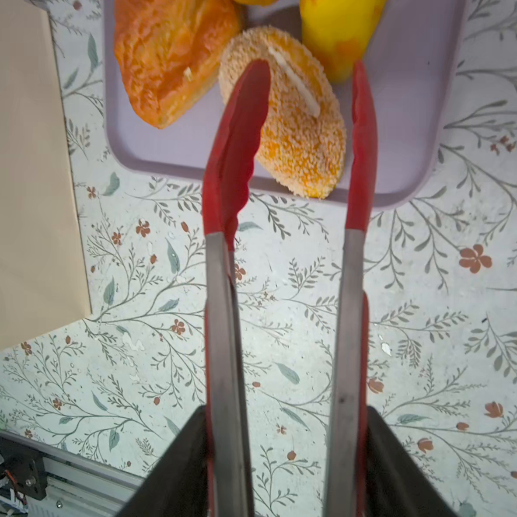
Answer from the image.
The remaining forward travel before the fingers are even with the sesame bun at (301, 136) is 120 millimeters.
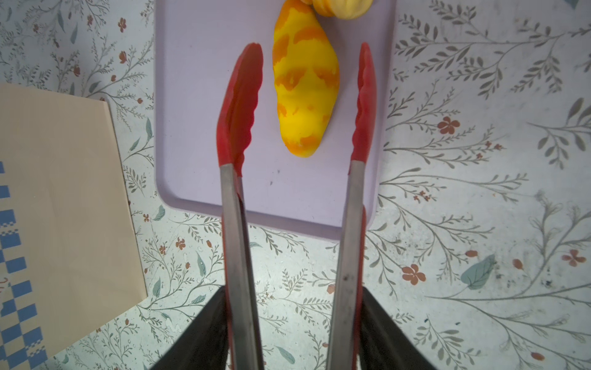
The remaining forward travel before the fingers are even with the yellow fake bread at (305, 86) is 122 millimeters.
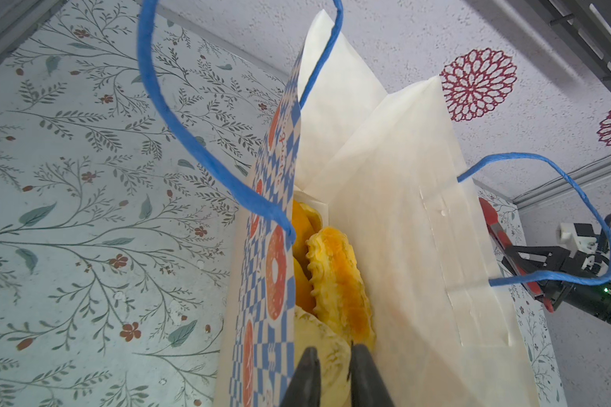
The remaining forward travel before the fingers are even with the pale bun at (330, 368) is 73 millimeters.
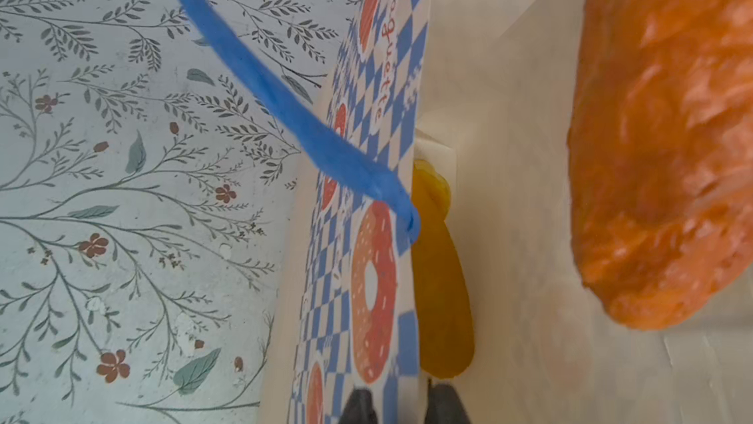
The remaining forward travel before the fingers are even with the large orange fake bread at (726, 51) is 23 millimeters.
